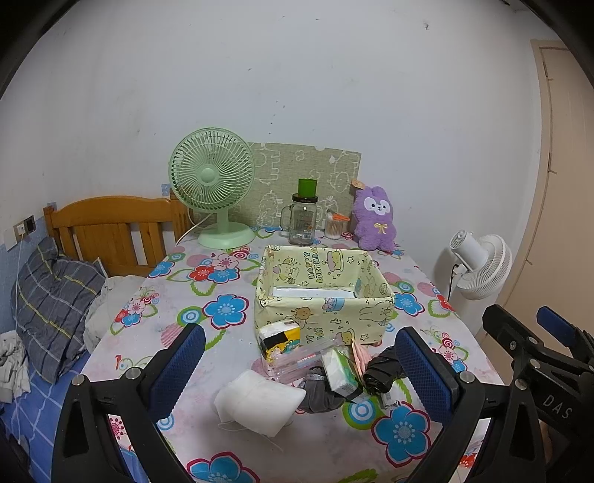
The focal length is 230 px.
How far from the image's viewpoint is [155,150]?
2.004 feet

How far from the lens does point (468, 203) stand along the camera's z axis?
30.04 inches

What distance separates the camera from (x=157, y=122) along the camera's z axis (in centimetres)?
56.5

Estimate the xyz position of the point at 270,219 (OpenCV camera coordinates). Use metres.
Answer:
(-0.100, -0.138, 0.771)

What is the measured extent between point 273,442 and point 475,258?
33.83 inches

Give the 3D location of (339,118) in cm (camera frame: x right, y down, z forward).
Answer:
(12.9, -44.8, 61.9)

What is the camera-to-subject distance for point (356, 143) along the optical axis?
660mm

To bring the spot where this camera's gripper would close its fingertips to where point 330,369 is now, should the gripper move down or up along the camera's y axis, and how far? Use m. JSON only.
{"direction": "down", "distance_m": 0.089}

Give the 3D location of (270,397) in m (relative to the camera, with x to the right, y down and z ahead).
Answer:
(-0.033, 0.154, 0.221)

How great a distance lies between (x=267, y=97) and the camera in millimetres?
576

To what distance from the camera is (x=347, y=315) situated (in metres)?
0.30

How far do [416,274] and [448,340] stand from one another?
0.25 m

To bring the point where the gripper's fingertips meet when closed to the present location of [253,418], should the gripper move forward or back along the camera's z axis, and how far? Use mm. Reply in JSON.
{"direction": "forward", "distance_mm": 68}

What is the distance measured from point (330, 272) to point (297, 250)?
7.8 centimetres

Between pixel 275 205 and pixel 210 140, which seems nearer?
pixel 210 140

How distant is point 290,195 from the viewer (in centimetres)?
73.6

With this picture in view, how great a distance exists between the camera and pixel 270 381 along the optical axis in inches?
9.81

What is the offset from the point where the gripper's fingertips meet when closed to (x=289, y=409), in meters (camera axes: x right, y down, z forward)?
(-0.010, 0.129, 0.081)

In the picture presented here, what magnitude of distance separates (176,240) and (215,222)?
16.4 centimetres

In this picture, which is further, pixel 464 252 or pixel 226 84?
pixel 464 252

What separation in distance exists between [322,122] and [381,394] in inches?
28.20

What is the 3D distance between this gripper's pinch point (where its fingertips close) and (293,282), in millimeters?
310

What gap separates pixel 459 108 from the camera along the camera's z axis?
0.57m

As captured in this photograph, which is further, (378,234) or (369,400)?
(378,234)

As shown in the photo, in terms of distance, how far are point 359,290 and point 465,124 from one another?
2.720 feet

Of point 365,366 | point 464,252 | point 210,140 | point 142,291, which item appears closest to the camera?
point 365,366

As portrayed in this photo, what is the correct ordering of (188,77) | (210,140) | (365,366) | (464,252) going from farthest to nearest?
(464,252) → (188,77) → (210,140) → (365,366)
